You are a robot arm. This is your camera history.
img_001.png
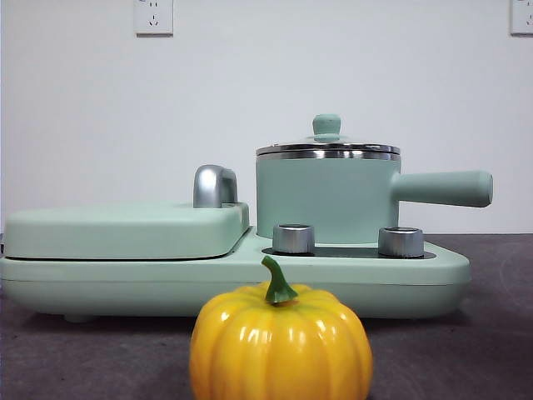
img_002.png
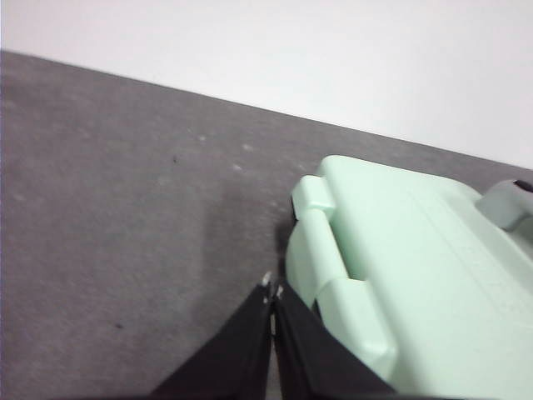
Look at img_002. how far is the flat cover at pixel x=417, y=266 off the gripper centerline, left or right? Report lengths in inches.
Something like 3.4 in right.
